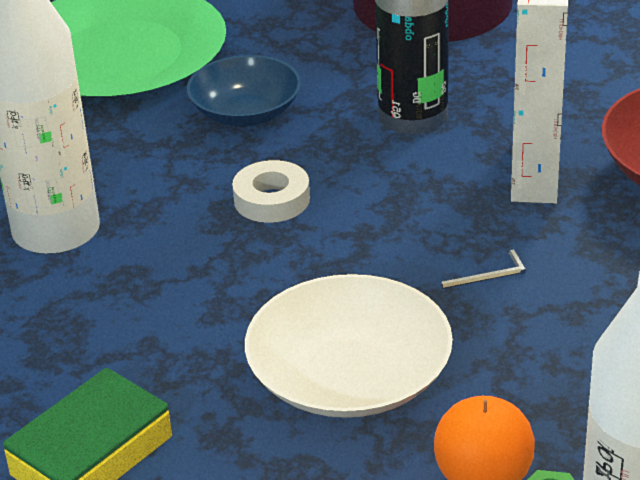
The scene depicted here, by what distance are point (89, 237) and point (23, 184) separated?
83mm

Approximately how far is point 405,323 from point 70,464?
0.942ft

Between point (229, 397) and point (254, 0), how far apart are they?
61.0cm

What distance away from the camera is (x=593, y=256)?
1339 mm

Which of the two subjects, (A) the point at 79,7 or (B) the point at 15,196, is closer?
(B) the point at 15,196

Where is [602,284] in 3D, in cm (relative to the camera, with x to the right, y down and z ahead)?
(22.7, 3.6, 130.9)

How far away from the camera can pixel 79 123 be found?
4.357 feet

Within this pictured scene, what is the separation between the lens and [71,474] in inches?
44.06

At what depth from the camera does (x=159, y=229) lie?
4.575ft

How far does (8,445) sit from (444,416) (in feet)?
1.006

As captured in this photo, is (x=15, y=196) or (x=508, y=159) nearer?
(x=15, y=196)

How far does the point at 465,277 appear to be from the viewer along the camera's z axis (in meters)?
1.316

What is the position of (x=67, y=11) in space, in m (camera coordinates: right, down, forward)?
(-0.260, -0.236, 1.677)

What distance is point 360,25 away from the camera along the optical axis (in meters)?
1.656

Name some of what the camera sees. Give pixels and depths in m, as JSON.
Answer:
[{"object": "hex key", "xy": [488, 275], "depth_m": 1.317}, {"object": "plate", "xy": [139, 42], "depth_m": 1.640}]

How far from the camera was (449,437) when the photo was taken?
43.46 inches

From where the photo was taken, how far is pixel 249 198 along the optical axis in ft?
4.567

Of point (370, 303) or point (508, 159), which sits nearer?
point (370, 303)
